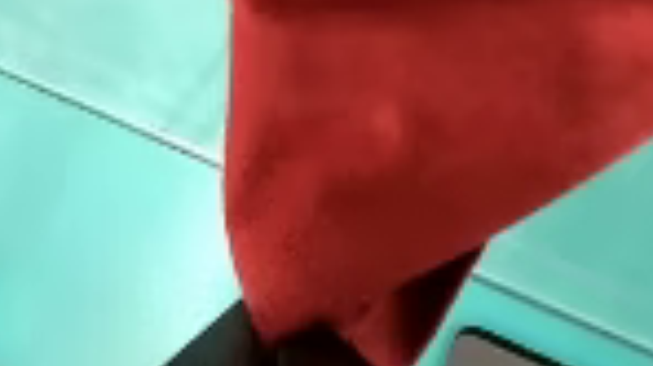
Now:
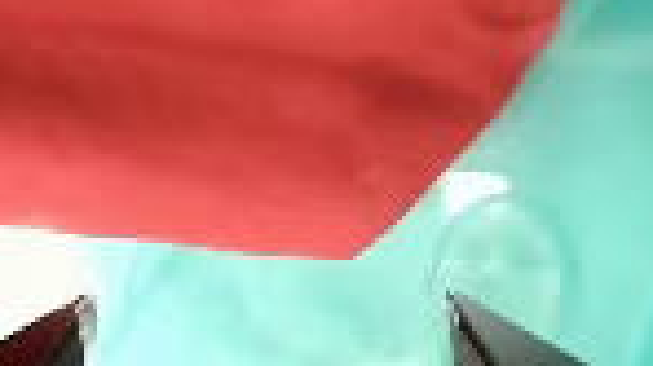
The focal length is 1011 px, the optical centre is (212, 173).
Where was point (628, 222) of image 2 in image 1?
out of view
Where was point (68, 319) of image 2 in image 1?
on the gripper
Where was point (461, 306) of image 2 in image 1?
on the gripper
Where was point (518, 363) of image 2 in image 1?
on the gripper
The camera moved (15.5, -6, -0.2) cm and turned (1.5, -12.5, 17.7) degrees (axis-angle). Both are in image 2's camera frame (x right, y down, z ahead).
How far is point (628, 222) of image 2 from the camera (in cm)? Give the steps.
Same point in image 1: out of view, so can't triangulate
Depth ≈ 19.3 cm
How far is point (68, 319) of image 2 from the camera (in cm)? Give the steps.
Same point in image 1: it moves with the camera, so can't triangulate
Depth ≈ 15.6 cm
